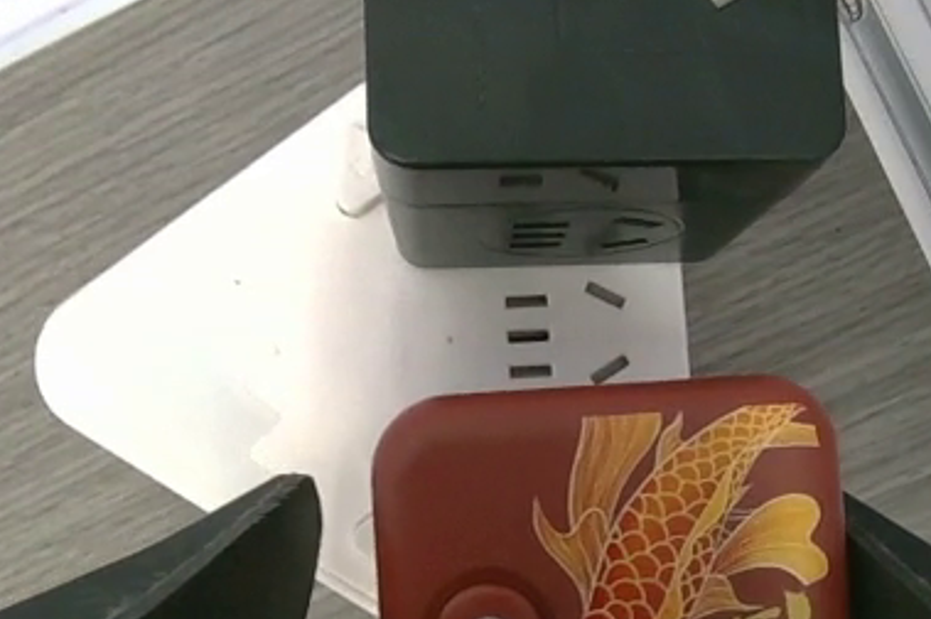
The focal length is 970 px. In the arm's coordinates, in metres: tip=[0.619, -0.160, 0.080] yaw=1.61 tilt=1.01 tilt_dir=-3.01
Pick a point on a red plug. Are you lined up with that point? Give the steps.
Red plug: at (617, 617)
Going straight down, the gripper lands at: (550, 500)
Gap right in the image ≈ 0.015 m
Gap up in the image ≈ -0.013 m
Image right, in the arm's axes = (cos(yaw), sin(yaw)) = (cos(1.61), sin(1.61)) = (-0.039, 0.999)
Image up, in the arm's axes = (-sin(yaw), cos(yaw)) = (-0.999, -0.039)
Move = gap right · image right + gap up · image up = 0.015 · (-0.039, 0.999) + (-0.013) · (-0.999, -0.039) = (0.012, 0.015) m
New position = tip + move = (0.619, -0.160) + (0.012, 0.015) = (0.631, -0.145) m
Distance to move = √(0.012² + 0.015²) = 0.019 m
Lined up (within 0.02 m)? 0.019 < 0.02, so yes
